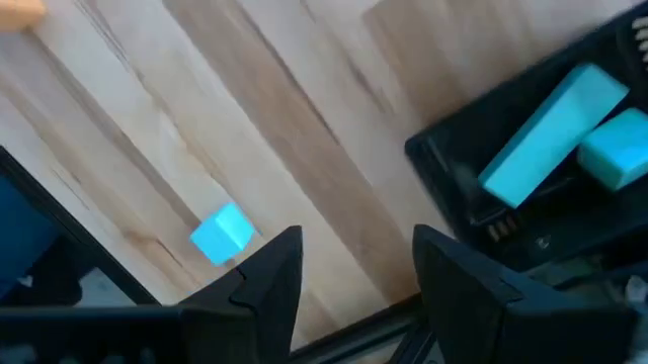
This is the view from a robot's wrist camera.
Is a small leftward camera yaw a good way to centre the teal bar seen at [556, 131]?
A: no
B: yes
A

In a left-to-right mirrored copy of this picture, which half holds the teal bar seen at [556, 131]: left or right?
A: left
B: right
A

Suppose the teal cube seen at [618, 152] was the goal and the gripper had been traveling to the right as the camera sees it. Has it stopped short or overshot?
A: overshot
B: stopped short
B

